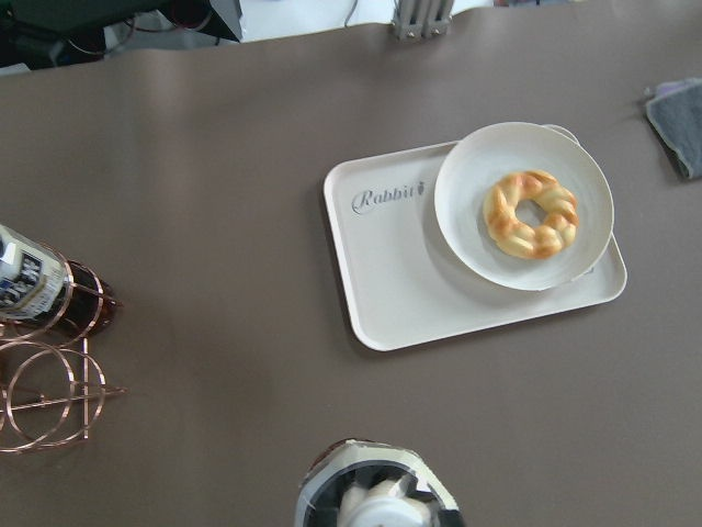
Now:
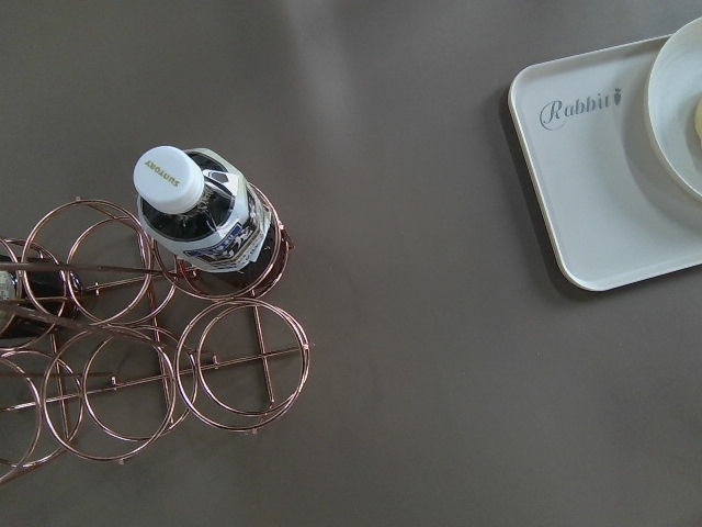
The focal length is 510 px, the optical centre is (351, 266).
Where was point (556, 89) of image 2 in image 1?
[368, 181]
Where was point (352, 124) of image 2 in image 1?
[191, 203]
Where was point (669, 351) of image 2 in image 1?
[451, 410]
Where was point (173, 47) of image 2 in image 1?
[52, 137]
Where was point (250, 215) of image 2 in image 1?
[23, 273]
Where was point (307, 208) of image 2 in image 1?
[143, 271]
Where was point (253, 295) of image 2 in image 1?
[82, 343]
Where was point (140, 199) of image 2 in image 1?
out of view
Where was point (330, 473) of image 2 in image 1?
[131, 507]
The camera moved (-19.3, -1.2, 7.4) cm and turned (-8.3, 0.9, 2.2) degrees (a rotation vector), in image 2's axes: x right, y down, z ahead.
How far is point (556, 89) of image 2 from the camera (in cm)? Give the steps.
In image 1: (368, 181)
Lens distortion: small
With the camera's turn undone = (368, 181) rotated by (8.3, -0.9, -2.2) degrees = (356, 102)
Parallax in x = 356 - 556 = -200 px
Pixels from centre = 356 - 351 = 5 px
Depth = (focal length * move right - pixels from centre * move ahead) / parallax = (510 * (-19.3) - 5 * 7.4) / (-200) = (-9843 - 37) / (-200) = -9880 / (-200) = 49.4 cm
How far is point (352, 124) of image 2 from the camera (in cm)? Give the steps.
In image 1: (191, 203)
Lens distortion: small
With the camera's turn undone = (191, 203) rotated by (8.3, -0.9, -2.2) degrees = (174, 132)
Parallax in x = 174 - 352 = -178 px
Pixels from centre = 174 - 351 = -177 px
Depth = (focal length * move right - pixels from centre * move ahead) / parallax = (510 * (-19.3) - (-177) * 7.4) / (-178) = (-9843 - (-1309.8)) / (-178) = -8533.2 / (-178) = 47.9 cm
